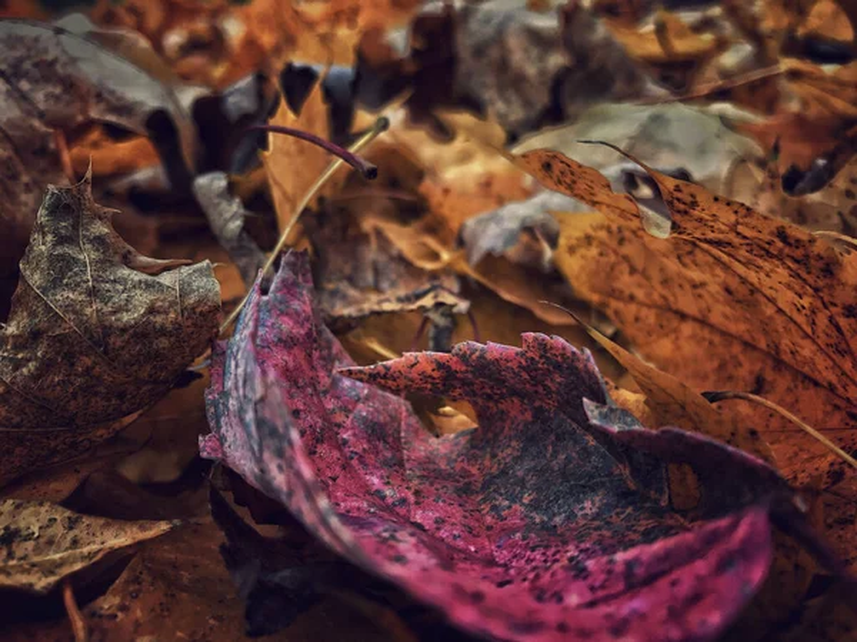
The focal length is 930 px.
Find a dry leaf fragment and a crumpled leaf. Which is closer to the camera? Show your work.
Dry leaf fragment: at (297, 156), depth ≈ 21.2 cm
Crumpled leaf: at (683, 404), depth ≈ 14.0 cm
Depths: 14.0 < 21.2
Answer: crumpled leaf
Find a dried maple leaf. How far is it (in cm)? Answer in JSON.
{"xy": [722, 298], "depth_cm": 16.9}
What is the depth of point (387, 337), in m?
0.197
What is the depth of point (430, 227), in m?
0.251
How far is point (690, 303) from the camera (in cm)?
17.7
